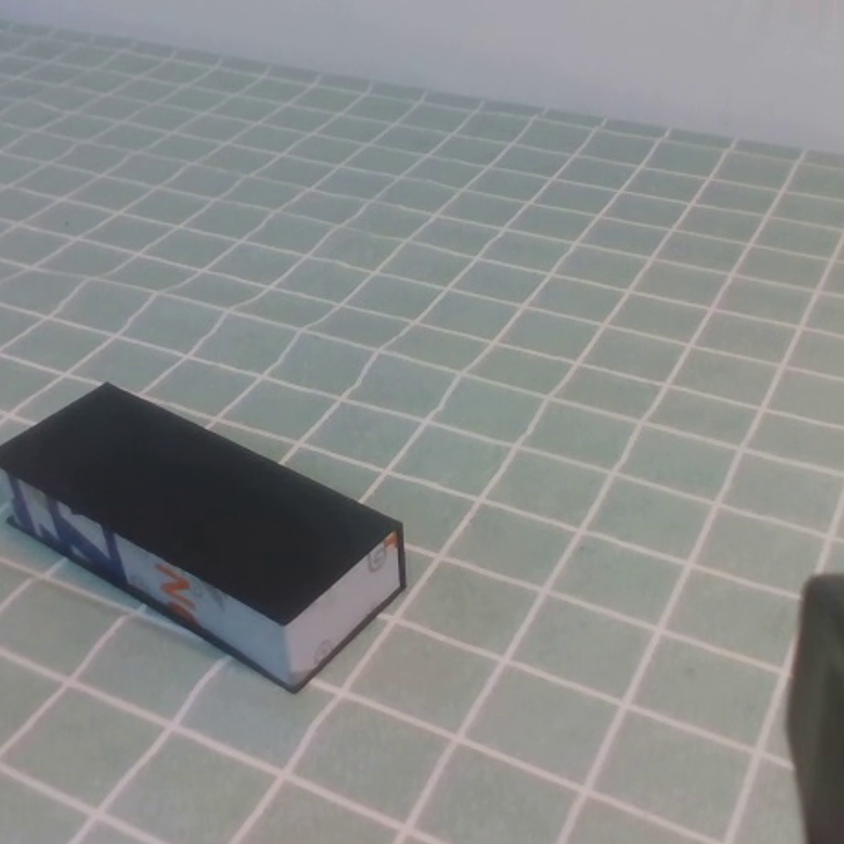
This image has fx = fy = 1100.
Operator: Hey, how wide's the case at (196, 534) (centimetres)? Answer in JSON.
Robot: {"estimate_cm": 7.6}
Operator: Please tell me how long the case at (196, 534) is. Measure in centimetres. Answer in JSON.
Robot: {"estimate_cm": 17.3}
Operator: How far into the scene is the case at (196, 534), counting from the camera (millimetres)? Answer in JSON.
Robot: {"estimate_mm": 441}
